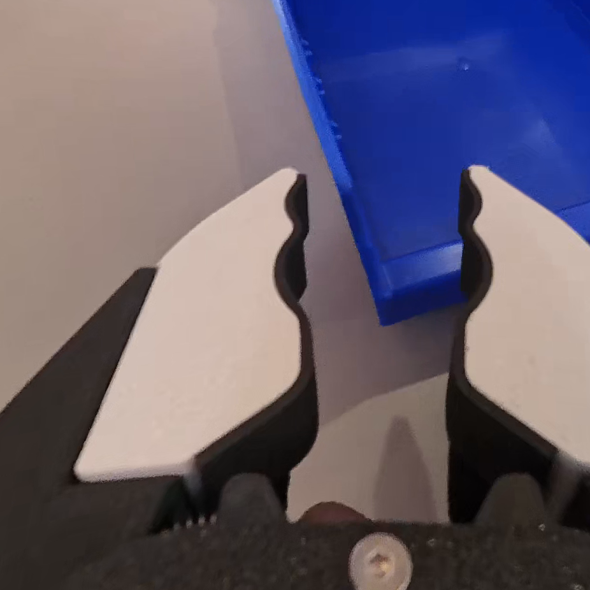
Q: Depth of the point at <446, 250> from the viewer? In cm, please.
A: 16.7
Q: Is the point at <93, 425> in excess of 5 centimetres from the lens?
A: yes
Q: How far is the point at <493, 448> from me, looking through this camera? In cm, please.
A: 7.0
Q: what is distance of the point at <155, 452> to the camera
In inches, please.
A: 2.8
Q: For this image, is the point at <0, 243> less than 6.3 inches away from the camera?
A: no
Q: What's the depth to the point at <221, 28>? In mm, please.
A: 321
